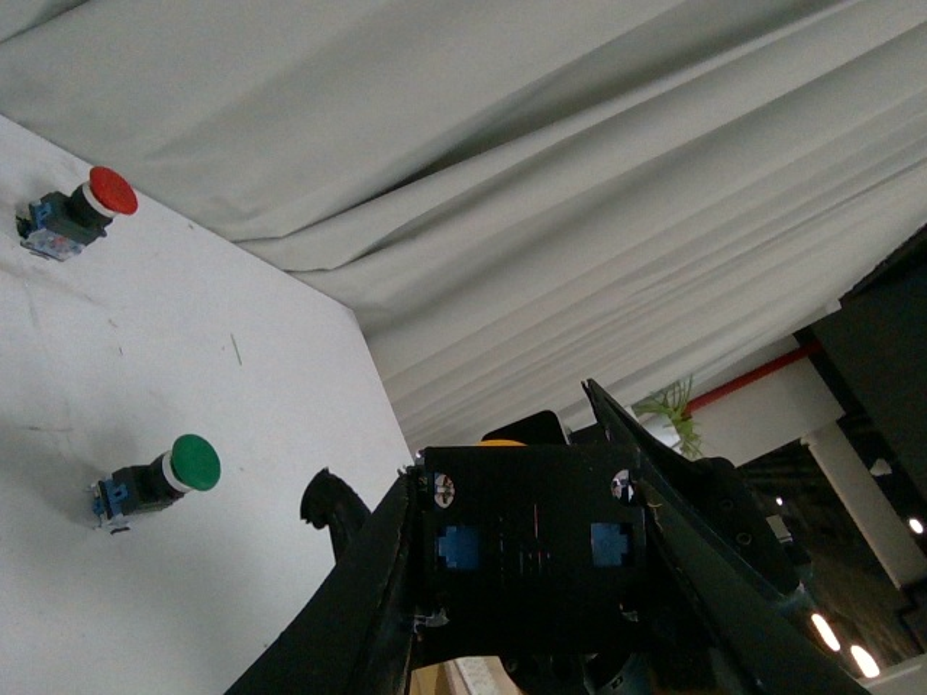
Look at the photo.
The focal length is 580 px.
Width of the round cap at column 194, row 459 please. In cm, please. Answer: About 3 cm
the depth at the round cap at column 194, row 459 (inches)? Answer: About 14 in
